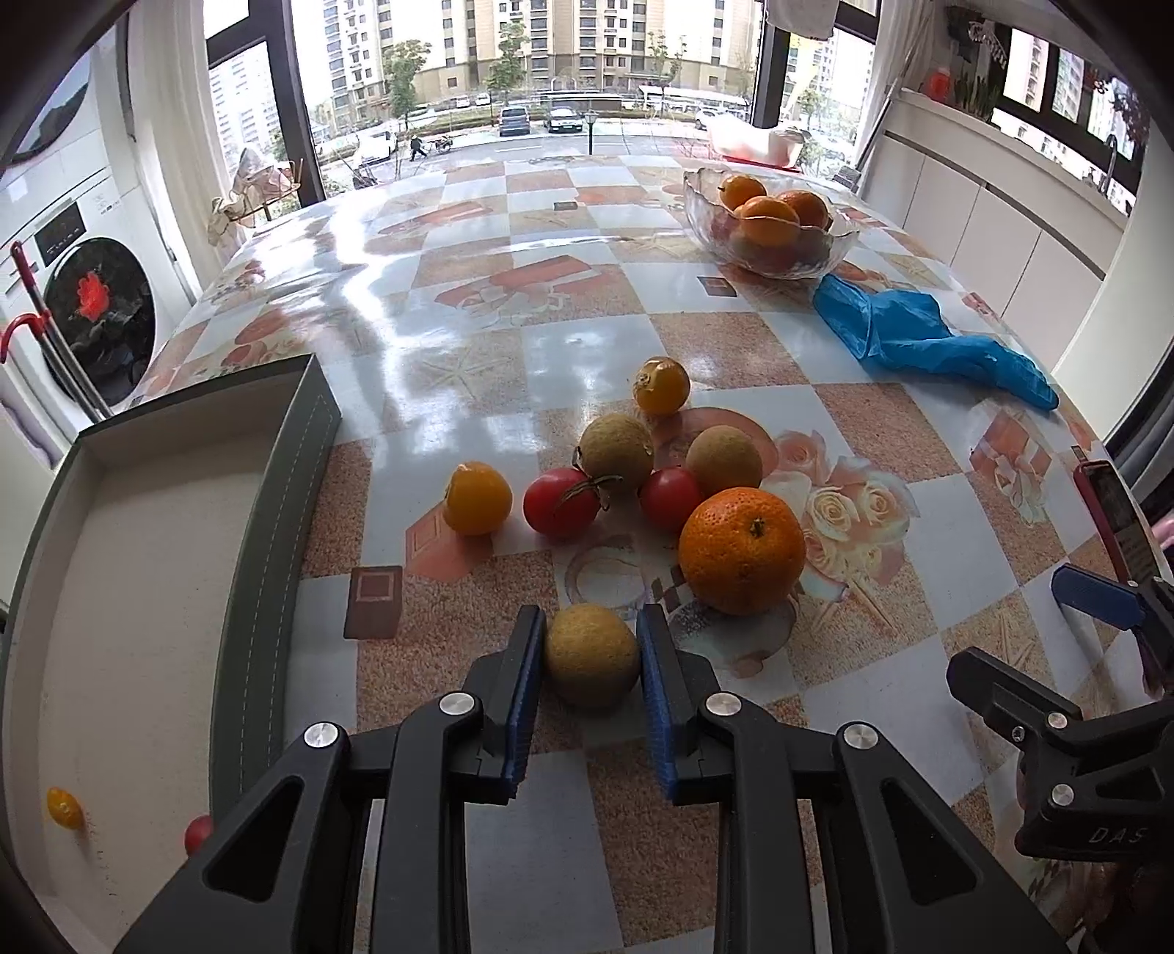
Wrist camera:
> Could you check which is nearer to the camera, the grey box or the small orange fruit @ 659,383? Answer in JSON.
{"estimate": "grey box"}
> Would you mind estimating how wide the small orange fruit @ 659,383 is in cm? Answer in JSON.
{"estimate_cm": 2.3}
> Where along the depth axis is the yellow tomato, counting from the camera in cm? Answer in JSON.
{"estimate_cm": 13.5}
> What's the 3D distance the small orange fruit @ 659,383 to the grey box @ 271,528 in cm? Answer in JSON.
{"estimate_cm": 14.5}
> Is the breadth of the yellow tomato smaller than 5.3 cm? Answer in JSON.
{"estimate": true}
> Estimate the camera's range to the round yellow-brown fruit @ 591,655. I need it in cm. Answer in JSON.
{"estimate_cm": 10.2}
